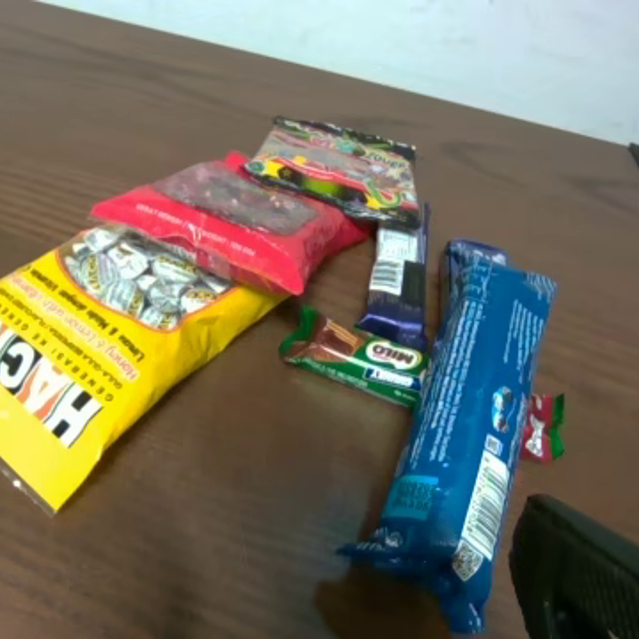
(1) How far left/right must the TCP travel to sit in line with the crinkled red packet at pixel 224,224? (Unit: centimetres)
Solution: 0.9cm to the left
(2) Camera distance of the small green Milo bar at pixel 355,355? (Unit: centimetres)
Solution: 28.4cm
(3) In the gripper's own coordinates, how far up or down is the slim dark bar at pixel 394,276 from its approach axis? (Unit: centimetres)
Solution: 5.0cm down
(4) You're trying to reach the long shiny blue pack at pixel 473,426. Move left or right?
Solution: right
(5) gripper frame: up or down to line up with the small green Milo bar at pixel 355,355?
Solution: down
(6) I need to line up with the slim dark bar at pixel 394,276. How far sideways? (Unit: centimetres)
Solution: 8.6cm to the right
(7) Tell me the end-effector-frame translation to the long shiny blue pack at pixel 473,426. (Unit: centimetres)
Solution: 8.9cm to the right; 6.3cm down; 11.1cm forward
